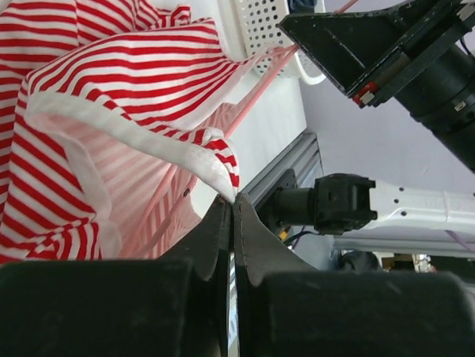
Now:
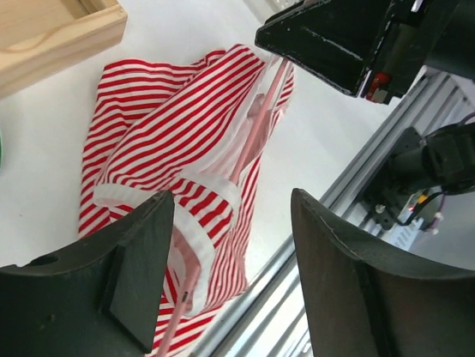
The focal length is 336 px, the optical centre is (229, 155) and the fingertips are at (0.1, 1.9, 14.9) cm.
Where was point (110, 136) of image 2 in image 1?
[49, 30]
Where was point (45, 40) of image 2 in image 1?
out of view
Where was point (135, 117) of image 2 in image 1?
[88, 25]
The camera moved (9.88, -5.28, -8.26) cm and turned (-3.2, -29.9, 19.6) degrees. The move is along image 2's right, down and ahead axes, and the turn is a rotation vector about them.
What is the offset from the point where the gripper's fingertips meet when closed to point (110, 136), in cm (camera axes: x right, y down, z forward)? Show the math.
In image 1: (49, 30)
Lens distortion: small
Without the rotation = (49, 30) rotated by (3.2, 29.9, -19.6) degrees = (206, 60)
Disparity in x = 206 − 110 = 96 px
Pixels from centre = 206 − 229 = -23 px
Depth = (focal length × move right − pixels from centre × move ahead) / disparity = (336 × 9.88 − (-23) × (-8.26)) / 96 = (3319.68 − 189.98) / 96 = 3129.7 / 96 = 32.6 cm
Right of the camera = (x − centre x) × depth / focal length = (110 − 229) × 32.6 / 336 = -11.5 cm
Down from the camera = (y − centre y) × depth / focal length = (136 − 155) × 32.6 / 336 = -1.8 cm
From the fingertips = (right, down, depth) − fingertips = (-11.5, -1.8, 32.6) − (0.1, 1.9, 14.9) = (-11.6, -3.7, 17.7) cm
If I closed now, would that point be between the fingertips? no
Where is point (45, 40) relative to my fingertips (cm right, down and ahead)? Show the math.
In image 1: out of view, so can't triangulate
Depth ≈ 30.6 cm
Right of the camera ≈ -17.0 cm
Down from the camera ≈ -10.5 cm
From the fingertips = (right, down, depth) − fingertips = (-17.0, -10.5, 30.6) − (0.1, 1.9, 14.9) = (-17.1, -12.4, 15.7) cm
If I closed now, would that point be between the fingertips? no
